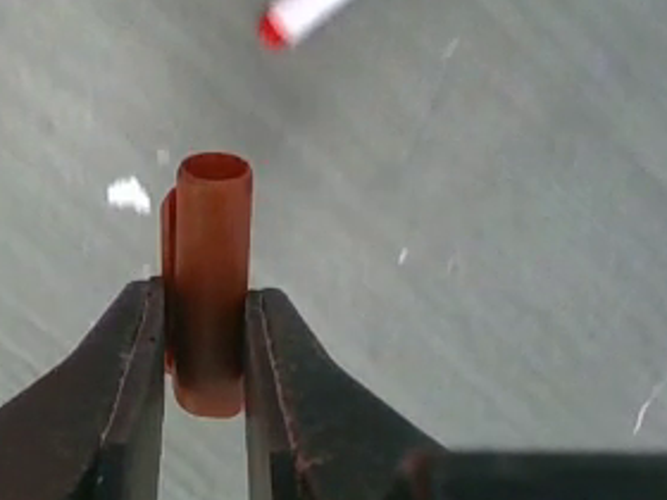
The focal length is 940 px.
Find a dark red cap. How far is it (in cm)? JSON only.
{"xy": [210, 232], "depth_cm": 13.3}
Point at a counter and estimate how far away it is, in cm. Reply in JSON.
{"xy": [613, 322], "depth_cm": 23.2}
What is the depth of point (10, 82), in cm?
21.7
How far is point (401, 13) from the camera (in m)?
0.209
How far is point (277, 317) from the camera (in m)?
0.124
